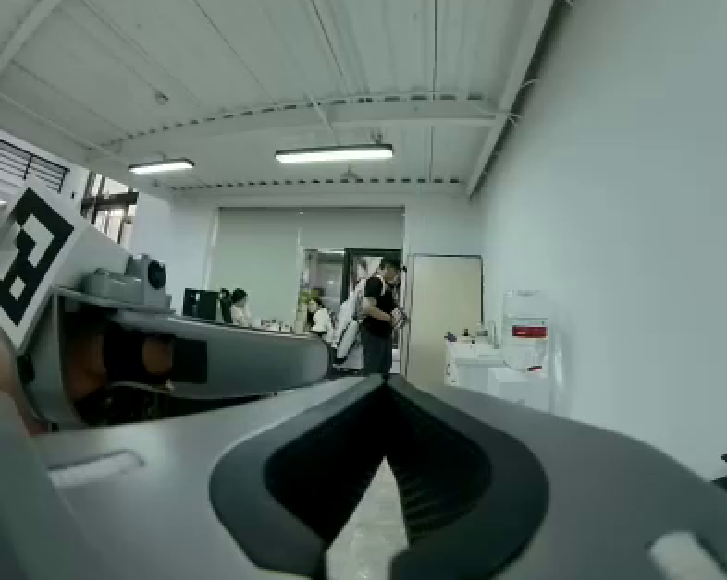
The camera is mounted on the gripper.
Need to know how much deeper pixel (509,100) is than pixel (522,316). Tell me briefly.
Seen from the camera, pixel (509,100) lies further off than pixel (522,316) by about 0.25 m.

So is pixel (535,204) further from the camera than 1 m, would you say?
yes

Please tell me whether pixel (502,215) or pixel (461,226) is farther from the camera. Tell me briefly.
Comparing how far pixel (502,215) and pixel (461,226) are from the camera, the farther is pixel (461,226).

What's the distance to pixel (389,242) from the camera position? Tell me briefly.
Pixel (389,242) lies at roughly 4.38 m from the camera.

